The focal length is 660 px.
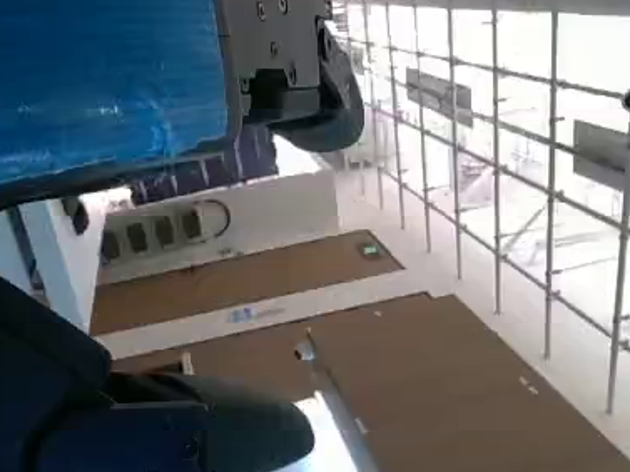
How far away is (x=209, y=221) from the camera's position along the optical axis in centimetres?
445.3

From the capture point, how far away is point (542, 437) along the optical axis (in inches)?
105.32

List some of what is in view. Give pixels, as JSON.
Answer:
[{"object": "blue tape", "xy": [12, 27]}]

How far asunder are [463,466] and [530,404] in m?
0.492

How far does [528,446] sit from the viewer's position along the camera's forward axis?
2.630m

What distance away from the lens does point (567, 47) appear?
3.356 meters

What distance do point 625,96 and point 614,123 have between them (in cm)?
17.6

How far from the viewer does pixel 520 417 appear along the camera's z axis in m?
2.788

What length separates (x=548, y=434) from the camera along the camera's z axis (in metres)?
2.684

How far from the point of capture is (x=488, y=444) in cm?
265.1

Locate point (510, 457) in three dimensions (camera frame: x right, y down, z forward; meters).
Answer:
(0.751, 0.858, 2.578)

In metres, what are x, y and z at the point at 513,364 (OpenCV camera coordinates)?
(0.917, 0.598, 3.133)

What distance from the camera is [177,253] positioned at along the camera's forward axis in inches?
173.21
